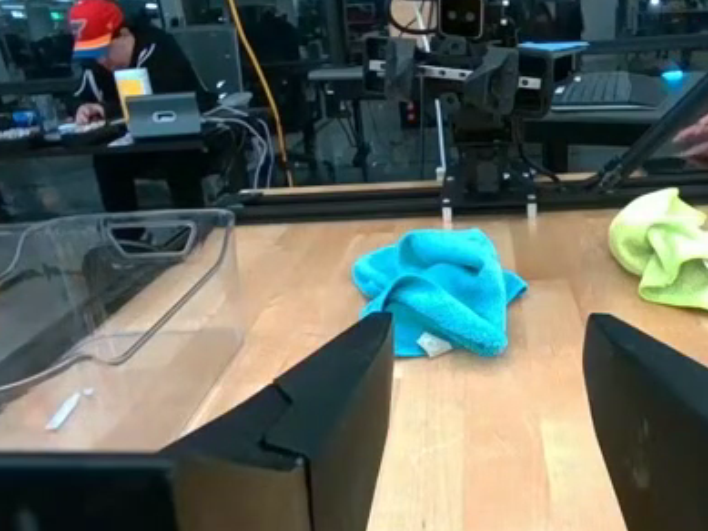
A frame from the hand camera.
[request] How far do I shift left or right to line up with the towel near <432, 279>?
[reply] 1.8 centimeters to the left
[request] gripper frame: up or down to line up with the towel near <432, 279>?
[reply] down
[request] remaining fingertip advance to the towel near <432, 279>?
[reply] 35.9 centimeters
